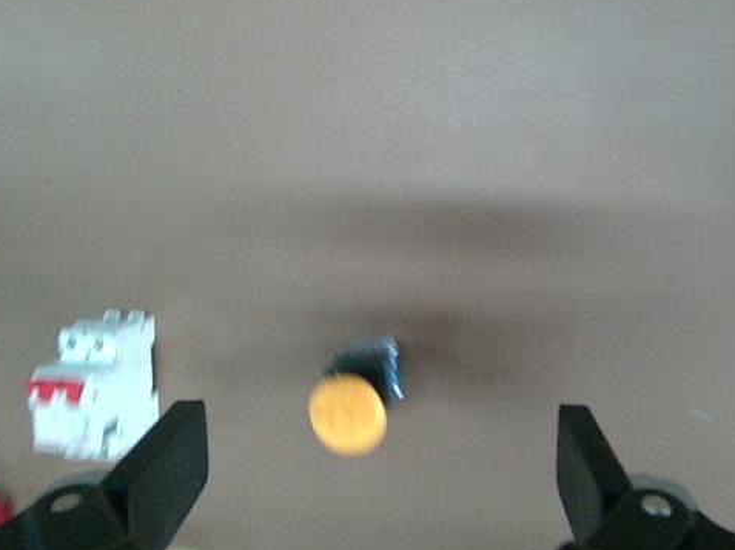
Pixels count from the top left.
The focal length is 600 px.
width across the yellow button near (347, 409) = 0.039 m
